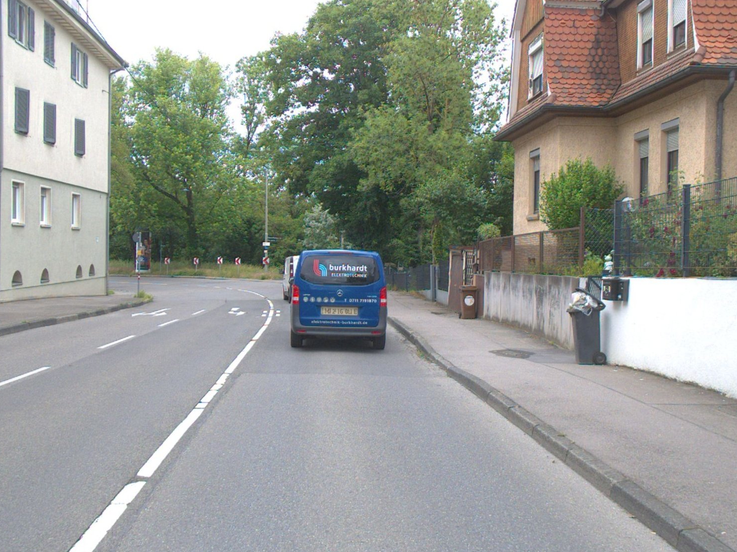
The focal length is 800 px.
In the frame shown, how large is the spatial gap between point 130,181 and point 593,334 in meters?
49.0

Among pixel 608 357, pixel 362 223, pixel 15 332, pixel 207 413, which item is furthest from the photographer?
pixel 362 223

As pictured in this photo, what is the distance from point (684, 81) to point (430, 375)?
837cm

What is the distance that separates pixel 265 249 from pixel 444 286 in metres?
44.0

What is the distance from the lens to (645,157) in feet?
62.2

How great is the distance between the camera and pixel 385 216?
1866 inches

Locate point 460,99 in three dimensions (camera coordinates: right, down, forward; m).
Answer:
(3.43, -6.27, 29.97)

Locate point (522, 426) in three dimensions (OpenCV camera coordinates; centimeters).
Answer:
(150, 140, 790)

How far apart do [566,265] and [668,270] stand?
4440mm

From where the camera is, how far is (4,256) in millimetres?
26243

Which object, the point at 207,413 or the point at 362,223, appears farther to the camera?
the point at 362,223

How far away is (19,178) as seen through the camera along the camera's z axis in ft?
89.8

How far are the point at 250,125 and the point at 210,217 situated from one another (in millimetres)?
11253

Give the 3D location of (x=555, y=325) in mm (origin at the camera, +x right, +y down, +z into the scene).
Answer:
(3684, 942, 15939)

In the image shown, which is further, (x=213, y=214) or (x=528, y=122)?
(x=213, y=214)

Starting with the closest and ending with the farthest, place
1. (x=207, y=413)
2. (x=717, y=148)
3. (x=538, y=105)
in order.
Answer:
(x=207, y=413) < (x=717, y=148) < (x=538, y=105)

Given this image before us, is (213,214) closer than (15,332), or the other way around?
(15,332)

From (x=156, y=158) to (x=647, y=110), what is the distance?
53312 mm

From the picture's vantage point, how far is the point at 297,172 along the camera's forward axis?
44903 mm

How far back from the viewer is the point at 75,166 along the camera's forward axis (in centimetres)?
3344

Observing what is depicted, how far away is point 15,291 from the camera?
27360mm

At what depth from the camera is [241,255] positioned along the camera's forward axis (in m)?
72.5

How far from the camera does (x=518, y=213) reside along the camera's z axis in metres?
24.2
